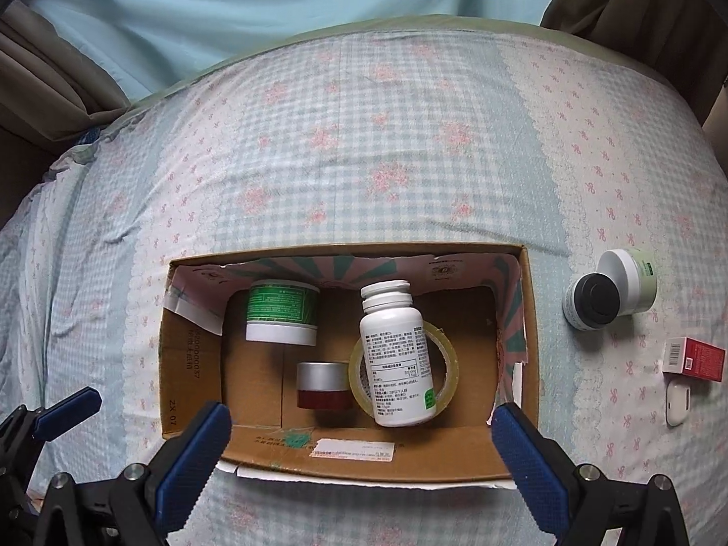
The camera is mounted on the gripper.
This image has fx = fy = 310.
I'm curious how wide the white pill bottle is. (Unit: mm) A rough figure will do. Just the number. 48
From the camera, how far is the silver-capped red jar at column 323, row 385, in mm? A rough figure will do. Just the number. 265
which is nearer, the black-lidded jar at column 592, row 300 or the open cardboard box black-lidded jar
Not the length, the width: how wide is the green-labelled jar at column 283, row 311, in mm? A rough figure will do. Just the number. 65
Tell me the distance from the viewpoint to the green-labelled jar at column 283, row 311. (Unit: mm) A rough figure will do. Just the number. 264
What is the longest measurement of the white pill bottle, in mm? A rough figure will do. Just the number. 107
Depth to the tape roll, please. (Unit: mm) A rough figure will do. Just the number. 247
